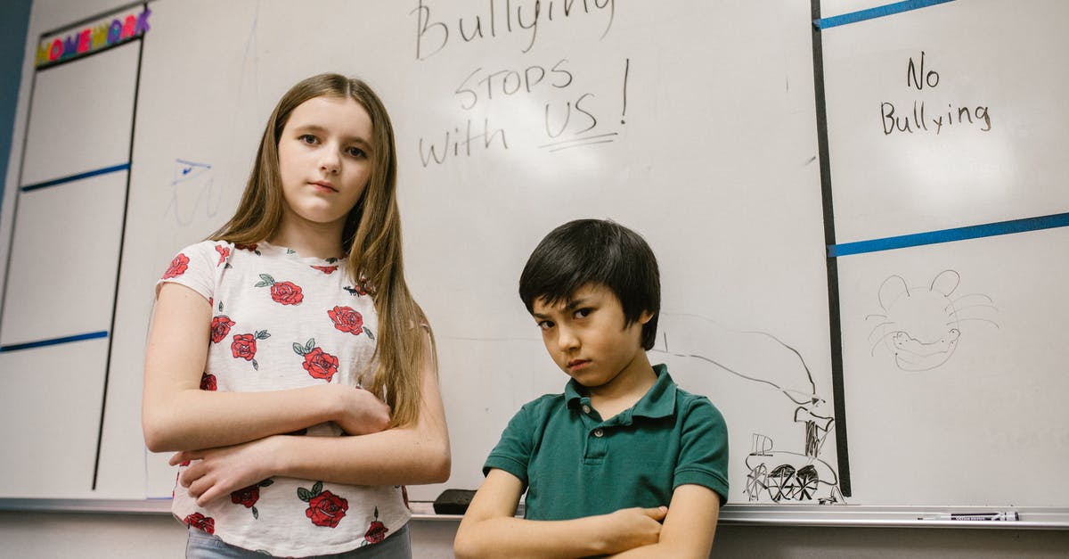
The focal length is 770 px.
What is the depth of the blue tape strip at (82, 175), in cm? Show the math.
Edges: (19, 189), (131, 166)
True size across the line of sight ~ 30.4 cm
Apparent size = sqrt((131 - 19)**2 + (189 - 166)**2) = 114 px
Distance from the camera = focal length * true size / apparent size = 770 * 30.4 / 114 = 205.3 cm
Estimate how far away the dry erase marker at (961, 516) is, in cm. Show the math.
Edges: (918, 516), (1019, 516)
True size across the line of sight ~ 13.9 cm
Apparent size = 1019 - 918 = 101 px
Distance from the camera = focal length * true size / apparent size = 770 * 13.9 / 101 = 106.0 cm
